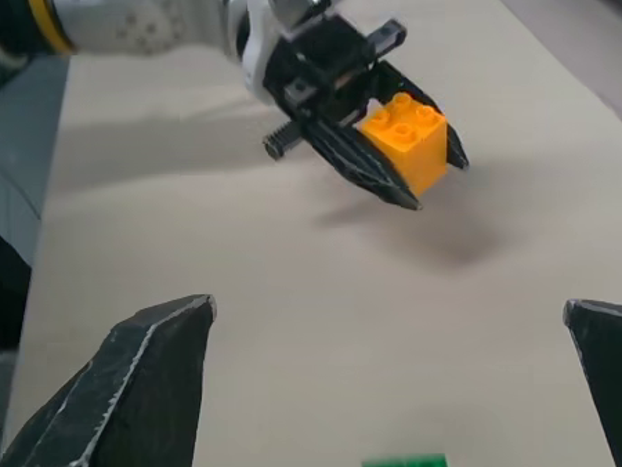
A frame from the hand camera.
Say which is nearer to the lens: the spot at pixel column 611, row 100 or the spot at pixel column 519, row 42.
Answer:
the spot at pixel column 611, row 100
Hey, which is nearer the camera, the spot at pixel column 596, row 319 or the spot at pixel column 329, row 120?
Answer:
the spot at pixel column 596, row 319
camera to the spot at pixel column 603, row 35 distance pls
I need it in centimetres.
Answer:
approx. 45.3 cm
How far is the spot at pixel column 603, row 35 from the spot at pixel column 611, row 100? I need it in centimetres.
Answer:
approx. 10.0 cm
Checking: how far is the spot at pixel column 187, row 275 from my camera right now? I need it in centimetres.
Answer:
approx. 30.3 cm
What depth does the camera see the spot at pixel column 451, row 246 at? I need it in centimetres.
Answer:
approx. 30.1 cm
